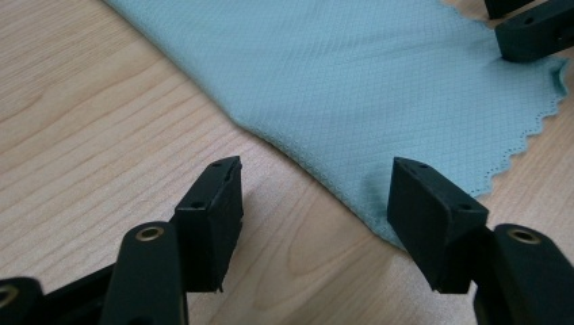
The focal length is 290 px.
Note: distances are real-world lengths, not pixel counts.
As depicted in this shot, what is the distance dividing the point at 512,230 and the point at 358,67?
0.313ft

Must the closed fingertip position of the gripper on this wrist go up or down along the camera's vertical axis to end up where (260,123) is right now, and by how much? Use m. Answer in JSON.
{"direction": "up", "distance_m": 0.023}

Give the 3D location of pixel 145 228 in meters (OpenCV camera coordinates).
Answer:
(-0.032, 0.015, 0.066)

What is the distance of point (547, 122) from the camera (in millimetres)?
126

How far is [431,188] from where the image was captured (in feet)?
0.235

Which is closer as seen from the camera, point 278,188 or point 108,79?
point 278,188

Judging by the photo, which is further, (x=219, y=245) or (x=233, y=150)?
(x=233, y=150)

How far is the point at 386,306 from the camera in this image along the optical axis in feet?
0.311

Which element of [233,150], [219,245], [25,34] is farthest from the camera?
[25,34]

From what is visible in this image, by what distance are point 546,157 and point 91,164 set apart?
18.3cm

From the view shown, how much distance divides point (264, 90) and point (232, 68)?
20mm

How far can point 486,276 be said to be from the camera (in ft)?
0.206

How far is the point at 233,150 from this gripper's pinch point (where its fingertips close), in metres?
0.034

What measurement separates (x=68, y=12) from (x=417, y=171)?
18.6 centimetres

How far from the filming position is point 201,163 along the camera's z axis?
11.6cm

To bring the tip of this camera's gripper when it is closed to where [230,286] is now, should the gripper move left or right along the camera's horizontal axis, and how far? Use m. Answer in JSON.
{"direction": "left", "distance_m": 0.028}

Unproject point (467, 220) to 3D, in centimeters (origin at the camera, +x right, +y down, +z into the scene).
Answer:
(3.9, 1.2, 6.3)

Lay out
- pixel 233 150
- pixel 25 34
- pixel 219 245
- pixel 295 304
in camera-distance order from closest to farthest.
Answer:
pixel 219 245 < pixel 295 304 < pixel 233 150 < pixel 25 34

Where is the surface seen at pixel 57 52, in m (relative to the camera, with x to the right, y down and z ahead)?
(-0.112, -0.054, 0.142)

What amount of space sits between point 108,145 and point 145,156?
17mm

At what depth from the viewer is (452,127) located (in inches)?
4.31

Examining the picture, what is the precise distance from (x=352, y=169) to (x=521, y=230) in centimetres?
4.8

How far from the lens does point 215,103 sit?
129 millimetres

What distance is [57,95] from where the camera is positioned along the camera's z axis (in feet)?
0.428

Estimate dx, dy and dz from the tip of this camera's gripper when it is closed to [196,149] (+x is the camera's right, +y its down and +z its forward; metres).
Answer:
(-0.046, -0.013, 0.006)

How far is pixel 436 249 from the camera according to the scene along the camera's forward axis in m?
0.069
